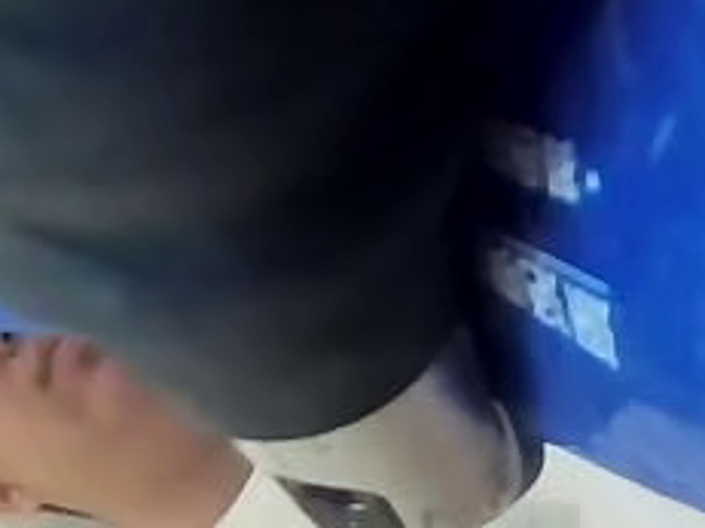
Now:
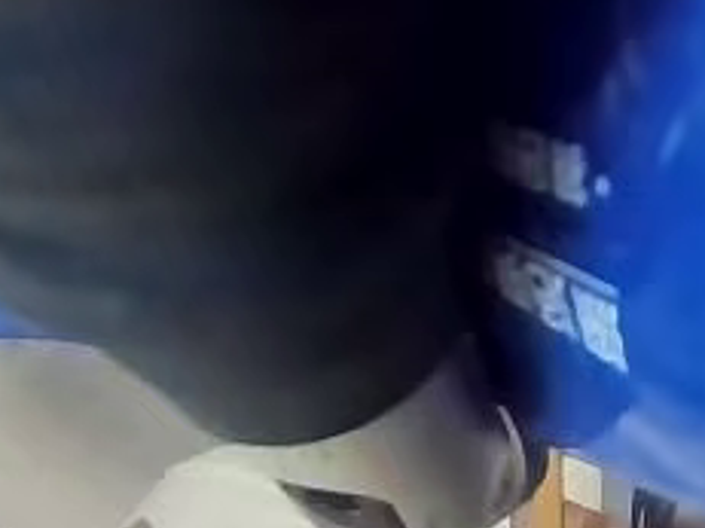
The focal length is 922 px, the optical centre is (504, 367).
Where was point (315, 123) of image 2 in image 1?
on the gripper
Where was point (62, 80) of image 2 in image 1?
on the gripper
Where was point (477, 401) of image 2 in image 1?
on the gripper
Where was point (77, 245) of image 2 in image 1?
on the gripper
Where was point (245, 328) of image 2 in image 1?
on the gripper
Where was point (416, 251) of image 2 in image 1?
on the gripper
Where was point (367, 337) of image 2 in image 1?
on the gripper
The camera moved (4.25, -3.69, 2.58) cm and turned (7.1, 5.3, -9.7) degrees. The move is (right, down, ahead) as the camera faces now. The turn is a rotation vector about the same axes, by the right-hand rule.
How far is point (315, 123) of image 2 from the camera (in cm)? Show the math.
Same point in image 1: it moves with the camera, so can't triangulate
Depth by eye ≈ 6.5 cm
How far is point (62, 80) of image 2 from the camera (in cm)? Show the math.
Same point in image 1: it moves with the camera, so can't triangulate
Depth by eye ≈ 6.0 cm
